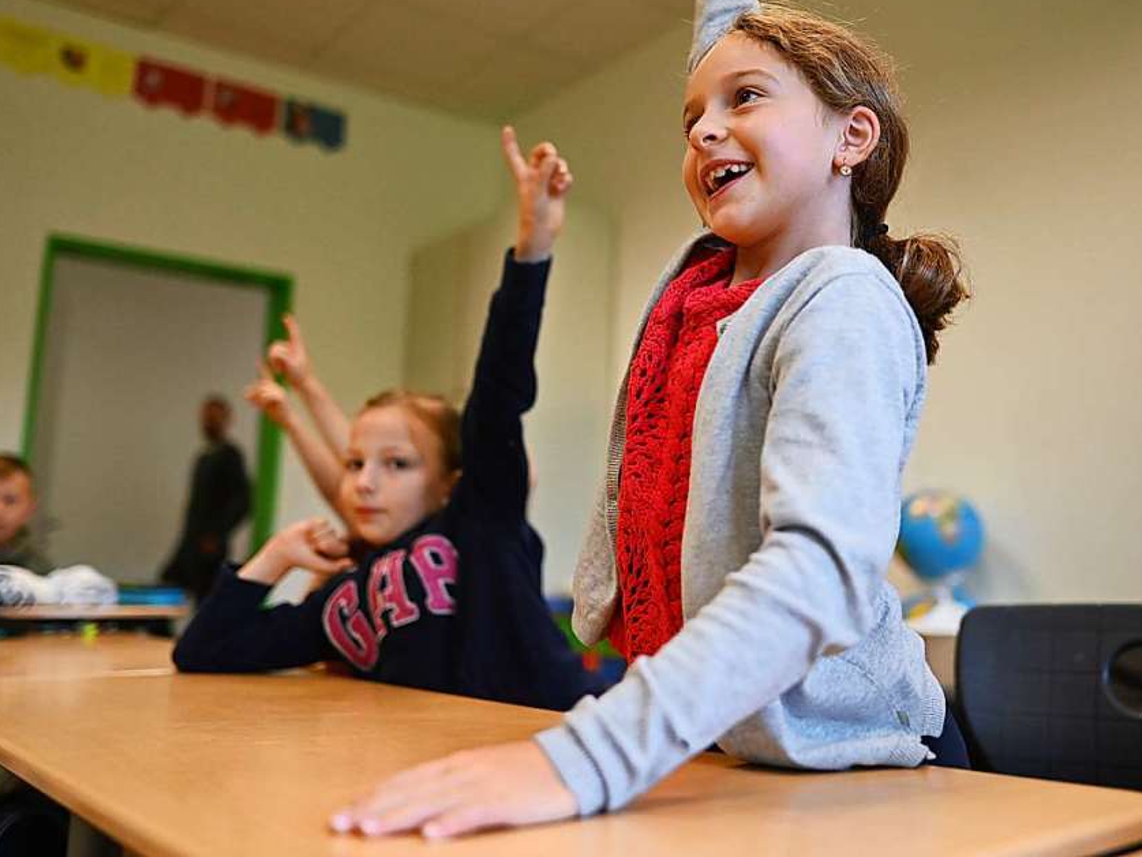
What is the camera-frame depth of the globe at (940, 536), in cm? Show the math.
Opposite edges: (937, 490), (937, 582)
Real size parallel to the image plane ≈ 23.4 cm
Size in pixels = 582 − 490 = 92 px
Focal length ≈ 1060 px
Depth = focal length × real size ÷ size in pixels = 1060 × 23.4 ÷ 92 = 269.6 cm
